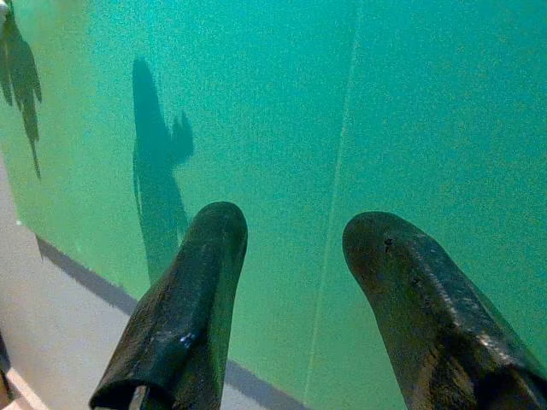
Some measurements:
1. More than 90 mm between the camera and point (302, 273)? Yes or no?
Yes.
2. Give an estimate of the distance between point (224, 348) and point (369, 133). Answer in mm. No need to be exact.
A straight line from point (224, 348) to point (369, 133) would be 96 mm long.
3. Which is farther away in this picture, point (208, 307) or point (81, 276)?
From the camera's viewpoint, the farther of point (208, 307) and point (81, 276) is point (81, 276).
4. Looking at this photo, what's the depth of point (310, 334), in mm? No need to be exact.
In this image, the depth of point (310, 334) is roughly 175 mm.
5. Which sits further from the lens, point (478, 70) or point (369, 133)?
As for point (369, 133) and point (478, 70), the farther away is point (369, 133).
6. Find the distance between point (224, 348) and the camera. Answer in mm. No need to be exact.
From where the picture was taken, point (224, 348) is about 71 mm away.
